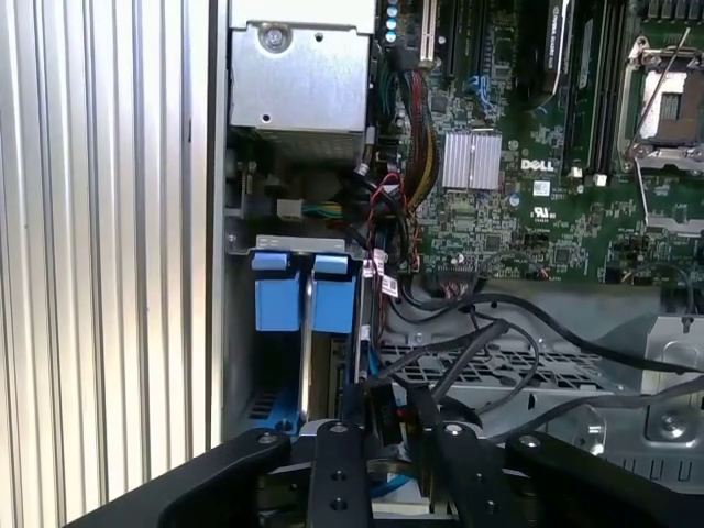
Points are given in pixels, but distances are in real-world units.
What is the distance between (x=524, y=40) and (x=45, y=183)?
0.403 meters

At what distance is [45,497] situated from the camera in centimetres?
39.1

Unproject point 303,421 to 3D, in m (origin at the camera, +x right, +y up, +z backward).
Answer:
(-0.027, -0.084, -0.240)

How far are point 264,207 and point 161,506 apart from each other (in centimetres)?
17.2

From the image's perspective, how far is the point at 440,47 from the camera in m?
0.333

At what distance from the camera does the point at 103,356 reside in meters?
0.379

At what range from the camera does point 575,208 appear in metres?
0.353

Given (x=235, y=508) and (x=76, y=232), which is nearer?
(x=235, y=508)

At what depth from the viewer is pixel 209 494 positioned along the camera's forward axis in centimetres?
8.5

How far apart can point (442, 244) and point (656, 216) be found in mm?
177

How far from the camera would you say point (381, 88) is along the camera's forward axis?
0.992ft

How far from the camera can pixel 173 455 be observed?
0.388 m

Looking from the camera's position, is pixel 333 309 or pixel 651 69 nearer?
pixel 333 309

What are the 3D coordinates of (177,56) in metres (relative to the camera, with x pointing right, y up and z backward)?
(-0.144, 0.177, -0.357)

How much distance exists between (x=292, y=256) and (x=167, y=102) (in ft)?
0.742

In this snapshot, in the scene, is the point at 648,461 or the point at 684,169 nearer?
the point at 648,461

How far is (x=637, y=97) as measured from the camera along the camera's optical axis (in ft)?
1.120

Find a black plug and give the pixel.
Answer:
(386, 409)
